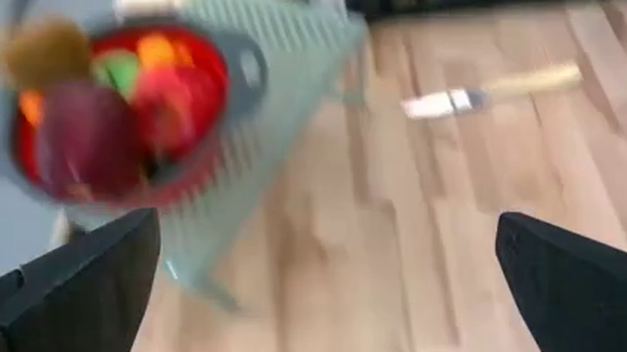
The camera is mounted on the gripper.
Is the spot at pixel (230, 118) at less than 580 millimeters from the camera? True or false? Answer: True
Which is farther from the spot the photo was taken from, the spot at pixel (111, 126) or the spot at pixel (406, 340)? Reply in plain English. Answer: The spot at pixel (406, 340), I'd say.
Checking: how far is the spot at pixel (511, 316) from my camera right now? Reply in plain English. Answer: The spot at pixel (511, 316) sits about 475 millimeters away.
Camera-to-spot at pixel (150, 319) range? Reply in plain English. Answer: Its depth is about 508 millimeters.
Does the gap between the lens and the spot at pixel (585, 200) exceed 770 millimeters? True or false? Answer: False
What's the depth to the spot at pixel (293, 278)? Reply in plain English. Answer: Depth: 514 millimeters.
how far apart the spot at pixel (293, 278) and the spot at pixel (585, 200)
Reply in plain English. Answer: The distance is about 317 millimeters.
